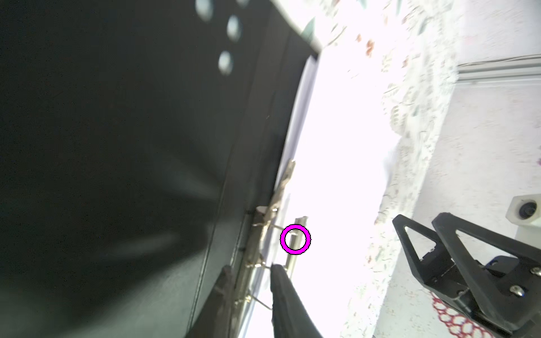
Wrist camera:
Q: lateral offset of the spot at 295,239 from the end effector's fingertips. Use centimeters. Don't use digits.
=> right: three centimetres
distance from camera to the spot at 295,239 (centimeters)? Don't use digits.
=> thirteen centimetres
